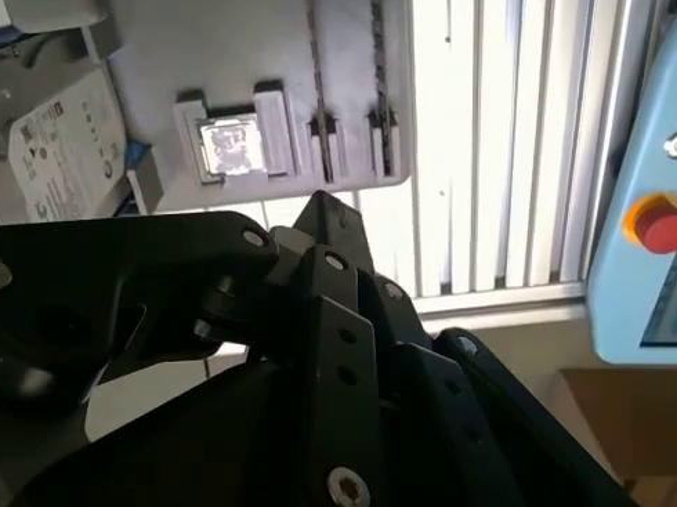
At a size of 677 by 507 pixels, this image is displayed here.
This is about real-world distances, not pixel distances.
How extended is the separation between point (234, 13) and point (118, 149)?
10.2cm

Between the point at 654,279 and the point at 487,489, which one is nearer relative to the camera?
the point at 487,489

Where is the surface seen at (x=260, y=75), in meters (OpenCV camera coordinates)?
(-0.046, -0.104, 0.313)

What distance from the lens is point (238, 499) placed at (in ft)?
0.212

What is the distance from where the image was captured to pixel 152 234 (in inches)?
3.78

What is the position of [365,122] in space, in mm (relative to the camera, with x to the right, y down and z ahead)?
(16, -79, 329)

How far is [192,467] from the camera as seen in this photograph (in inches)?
2.58

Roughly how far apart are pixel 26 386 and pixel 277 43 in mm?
274

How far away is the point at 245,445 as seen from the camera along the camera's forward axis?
0.236 ft

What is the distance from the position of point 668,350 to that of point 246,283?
400 millimetres

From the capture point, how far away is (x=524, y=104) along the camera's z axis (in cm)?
33.8

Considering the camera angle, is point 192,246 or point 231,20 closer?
point 192,246

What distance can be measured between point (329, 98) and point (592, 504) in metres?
0.274

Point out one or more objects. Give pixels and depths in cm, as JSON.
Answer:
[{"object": "small square processor", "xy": [234, 145], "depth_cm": 32.4}, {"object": "red button", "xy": [663, 223], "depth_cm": 32.6}, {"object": "tray", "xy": [231, 33], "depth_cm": 30.0}]

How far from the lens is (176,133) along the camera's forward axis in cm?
32.9

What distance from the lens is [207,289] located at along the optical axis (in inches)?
4.05

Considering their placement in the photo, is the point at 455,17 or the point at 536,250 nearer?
the point at 455,17

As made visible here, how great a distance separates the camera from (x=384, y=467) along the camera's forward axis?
0.234 ft
